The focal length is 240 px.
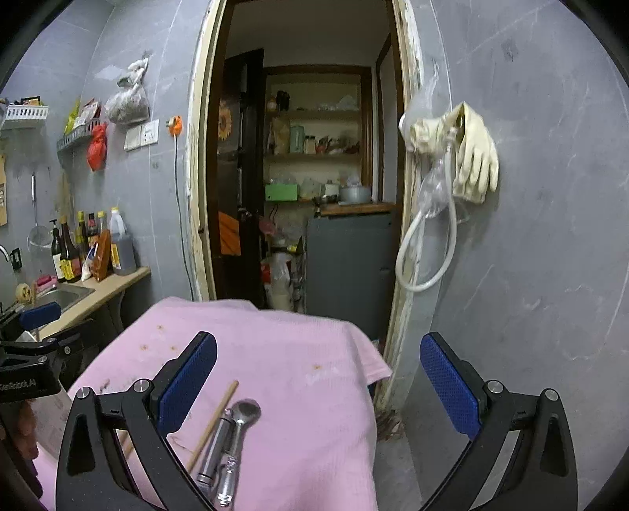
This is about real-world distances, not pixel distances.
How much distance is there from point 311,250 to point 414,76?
2.763 feet

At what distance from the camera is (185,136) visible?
0.630 meters

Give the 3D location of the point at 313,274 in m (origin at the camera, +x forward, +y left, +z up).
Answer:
(1.138, 0.012, -0.043)

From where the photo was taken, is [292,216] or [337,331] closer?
[337,331]

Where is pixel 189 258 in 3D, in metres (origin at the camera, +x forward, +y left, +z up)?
(0.764, 0.441, 0.023)

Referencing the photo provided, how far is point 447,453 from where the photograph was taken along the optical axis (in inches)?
19.68

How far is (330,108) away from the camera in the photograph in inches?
65.87

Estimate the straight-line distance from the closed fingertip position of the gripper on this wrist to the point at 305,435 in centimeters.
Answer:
21.0

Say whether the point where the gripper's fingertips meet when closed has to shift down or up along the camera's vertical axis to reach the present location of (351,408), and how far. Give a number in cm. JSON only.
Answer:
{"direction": "down", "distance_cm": 16.0}

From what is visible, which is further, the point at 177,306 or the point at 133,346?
the point at 177,306

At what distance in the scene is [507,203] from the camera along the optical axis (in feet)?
1.302

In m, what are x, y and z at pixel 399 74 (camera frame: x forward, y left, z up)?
(0.613, -0.292, 0.666)

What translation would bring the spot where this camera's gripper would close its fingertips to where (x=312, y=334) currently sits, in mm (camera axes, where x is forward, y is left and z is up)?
(324, 8, -97)

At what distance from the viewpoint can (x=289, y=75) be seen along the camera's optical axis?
1.574m

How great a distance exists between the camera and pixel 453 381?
7.2cm

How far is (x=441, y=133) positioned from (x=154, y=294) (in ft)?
3.642

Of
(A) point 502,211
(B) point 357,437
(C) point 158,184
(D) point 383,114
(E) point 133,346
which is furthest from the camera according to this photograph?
(D) point 383,114

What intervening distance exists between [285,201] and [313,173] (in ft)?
1.129

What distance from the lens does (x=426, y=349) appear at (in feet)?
0.328

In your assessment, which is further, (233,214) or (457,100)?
(233,214)

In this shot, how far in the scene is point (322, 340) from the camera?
0.438 meters

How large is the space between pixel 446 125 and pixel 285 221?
1.691 meters

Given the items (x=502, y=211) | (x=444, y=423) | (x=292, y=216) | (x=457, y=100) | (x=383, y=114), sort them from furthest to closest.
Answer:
(x=292, y=216), (x=383, y=114), (x=444, y=423), (x=457, y=100), (x=502, y=211)

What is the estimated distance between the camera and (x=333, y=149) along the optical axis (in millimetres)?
1834

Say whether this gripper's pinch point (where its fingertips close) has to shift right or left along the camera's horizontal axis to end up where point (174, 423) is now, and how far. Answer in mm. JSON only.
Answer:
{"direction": "left", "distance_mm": 50}

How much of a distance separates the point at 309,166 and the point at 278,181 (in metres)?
0.289

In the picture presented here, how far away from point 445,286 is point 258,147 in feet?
4.739
